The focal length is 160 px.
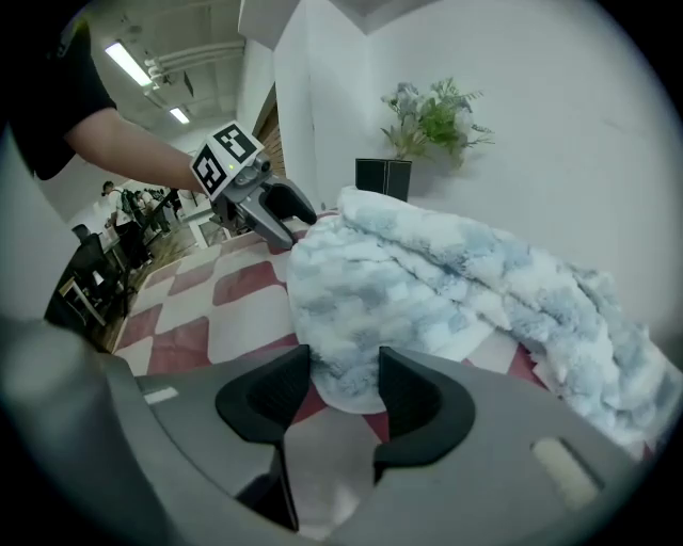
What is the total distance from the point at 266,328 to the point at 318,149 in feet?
1.506

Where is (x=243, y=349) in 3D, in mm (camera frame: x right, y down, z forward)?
(-86, 70, 117)

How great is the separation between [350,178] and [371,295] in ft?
1.511

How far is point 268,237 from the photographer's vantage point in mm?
218

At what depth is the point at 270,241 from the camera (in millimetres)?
223

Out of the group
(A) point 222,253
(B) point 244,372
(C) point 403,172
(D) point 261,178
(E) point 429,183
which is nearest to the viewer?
(B) point 244,372

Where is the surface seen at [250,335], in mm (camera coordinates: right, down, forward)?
(-85, 61, 128)

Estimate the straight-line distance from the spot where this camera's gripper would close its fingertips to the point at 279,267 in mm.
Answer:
143

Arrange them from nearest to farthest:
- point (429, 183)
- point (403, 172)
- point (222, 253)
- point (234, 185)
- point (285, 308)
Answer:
point (285, 308), point (234, 185), point (222, 253), point (403, 172), point (429, 183)

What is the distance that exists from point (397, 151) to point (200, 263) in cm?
44.6

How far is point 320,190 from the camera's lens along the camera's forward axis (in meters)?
0.449

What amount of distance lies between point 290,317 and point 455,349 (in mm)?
141

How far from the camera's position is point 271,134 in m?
1.340

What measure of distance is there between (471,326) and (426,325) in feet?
0.136

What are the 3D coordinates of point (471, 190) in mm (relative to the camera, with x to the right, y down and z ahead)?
(269, -166, 266)

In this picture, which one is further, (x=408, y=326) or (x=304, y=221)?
(x=304, y=221)

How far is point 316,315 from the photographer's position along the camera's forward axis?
121mm

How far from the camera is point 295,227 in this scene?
1.047 ft

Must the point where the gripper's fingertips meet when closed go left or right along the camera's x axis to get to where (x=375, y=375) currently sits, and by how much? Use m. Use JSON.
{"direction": "right", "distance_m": 0.028}

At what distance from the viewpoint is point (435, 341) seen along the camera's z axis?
4.06 inches

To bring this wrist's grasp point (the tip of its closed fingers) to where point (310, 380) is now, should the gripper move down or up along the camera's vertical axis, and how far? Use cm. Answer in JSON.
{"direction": "down", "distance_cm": 2.5}

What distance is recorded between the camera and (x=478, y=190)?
252mm

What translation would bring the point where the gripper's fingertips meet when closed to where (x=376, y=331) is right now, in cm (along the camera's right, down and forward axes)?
(3.1, -0.7, 0.5)

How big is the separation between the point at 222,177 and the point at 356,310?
0.215 meters

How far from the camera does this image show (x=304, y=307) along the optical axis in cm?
12.6

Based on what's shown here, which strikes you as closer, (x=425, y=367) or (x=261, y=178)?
(x=425, y=367)

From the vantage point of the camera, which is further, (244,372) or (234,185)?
(234,185)
